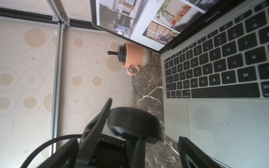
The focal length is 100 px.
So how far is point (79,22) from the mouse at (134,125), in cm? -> Just about 72.3 centimeters.
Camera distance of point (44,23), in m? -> Close to 0.566 meters.
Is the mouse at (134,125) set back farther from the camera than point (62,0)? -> no
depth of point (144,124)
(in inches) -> The camera is 3.8 inches from point (144,124).
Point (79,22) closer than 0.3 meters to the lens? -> no
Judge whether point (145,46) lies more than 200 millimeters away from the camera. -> yes
